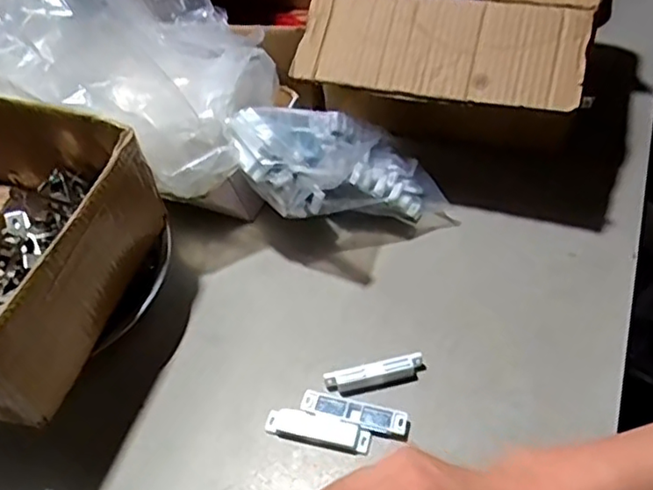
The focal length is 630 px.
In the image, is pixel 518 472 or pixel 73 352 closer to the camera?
pixel 518 472

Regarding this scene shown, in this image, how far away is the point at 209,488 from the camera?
0.53 m

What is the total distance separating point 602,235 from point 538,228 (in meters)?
0.07

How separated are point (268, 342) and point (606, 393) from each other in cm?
31.8

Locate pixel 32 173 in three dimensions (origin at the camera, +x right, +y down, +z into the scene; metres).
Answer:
(-0.309, -0.075, 0.658)

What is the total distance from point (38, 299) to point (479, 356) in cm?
38.9

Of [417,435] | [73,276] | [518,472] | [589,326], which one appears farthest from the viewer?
[589,326]

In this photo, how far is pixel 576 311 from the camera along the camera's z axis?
0.62 metres

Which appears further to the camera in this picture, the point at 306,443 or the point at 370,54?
the point at 370,54

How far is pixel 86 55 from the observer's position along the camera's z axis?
25.54 inches

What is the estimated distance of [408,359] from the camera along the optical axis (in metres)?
0.57

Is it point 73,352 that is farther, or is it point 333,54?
point 333,54

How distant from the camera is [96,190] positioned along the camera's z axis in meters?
0.51

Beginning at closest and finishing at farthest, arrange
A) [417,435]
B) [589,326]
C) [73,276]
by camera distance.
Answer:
[73,276] < [417,435] < [589,326]

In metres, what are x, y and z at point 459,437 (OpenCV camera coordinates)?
(0.117, 0.170, 0.552)

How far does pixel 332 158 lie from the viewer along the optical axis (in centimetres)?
64.4

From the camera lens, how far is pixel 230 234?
70.2 centimetres

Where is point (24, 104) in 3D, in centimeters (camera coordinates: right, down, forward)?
(-28.1, -13.0, 58.1)

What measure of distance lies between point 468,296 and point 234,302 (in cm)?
24.2

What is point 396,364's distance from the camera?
0.57 m

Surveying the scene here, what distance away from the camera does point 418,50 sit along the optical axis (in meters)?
0.62

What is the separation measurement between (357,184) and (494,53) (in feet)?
0.61

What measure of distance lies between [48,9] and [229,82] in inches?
7.36
